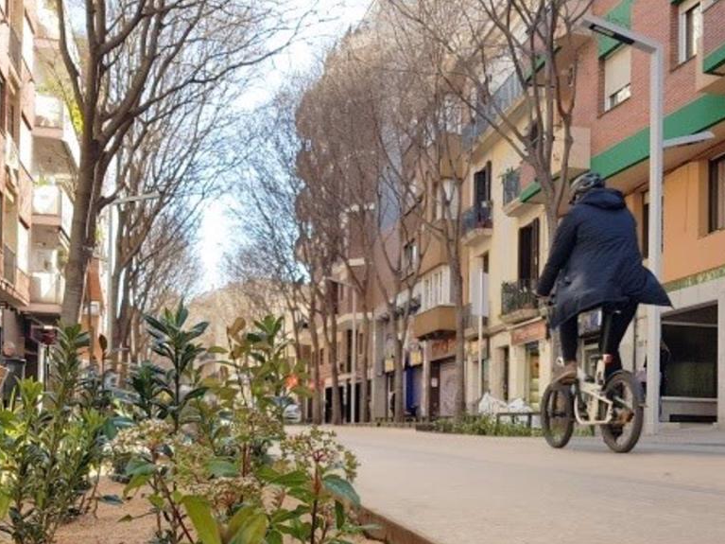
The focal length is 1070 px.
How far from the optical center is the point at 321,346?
77.7 metres

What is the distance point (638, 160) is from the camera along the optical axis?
23.1 m

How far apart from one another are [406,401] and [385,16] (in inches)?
1227

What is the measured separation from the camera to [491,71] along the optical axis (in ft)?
105

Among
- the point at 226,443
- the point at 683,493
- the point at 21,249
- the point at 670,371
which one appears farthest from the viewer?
the point at 21,249

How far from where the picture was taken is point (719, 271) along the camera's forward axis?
2097 cm

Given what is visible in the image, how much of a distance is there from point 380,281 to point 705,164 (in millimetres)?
14786

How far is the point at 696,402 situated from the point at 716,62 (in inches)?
345

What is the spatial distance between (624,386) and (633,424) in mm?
255

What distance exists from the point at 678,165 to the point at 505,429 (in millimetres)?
9115

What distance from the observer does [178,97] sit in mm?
18373

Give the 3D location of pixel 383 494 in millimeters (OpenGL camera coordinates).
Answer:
(90, -962, -4650)

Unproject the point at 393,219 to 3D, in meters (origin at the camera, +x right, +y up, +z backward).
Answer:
(1.41, 2.39, -48.51)

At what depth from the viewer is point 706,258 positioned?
2160 cm

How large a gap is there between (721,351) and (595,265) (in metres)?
14.9

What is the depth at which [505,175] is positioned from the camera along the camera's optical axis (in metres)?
33.9

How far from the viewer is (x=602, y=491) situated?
4.63 metres

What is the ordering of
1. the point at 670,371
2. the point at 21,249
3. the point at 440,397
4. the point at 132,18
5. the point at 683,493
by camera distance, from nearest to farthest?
the point at 683,493 < the point at 132,18 < the point at 670,371 < the point at 21,249 < the point at 440,397

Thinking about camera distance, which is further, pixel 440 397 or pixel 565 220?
pixel 440 397

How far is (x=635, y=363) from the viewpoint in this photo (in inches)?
968

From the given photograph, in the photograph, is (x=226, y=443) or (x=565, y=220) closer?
(x=226, y=443)

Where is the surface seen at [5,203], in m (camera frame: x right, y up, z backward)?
(-9.51, 1.81, -28.24)
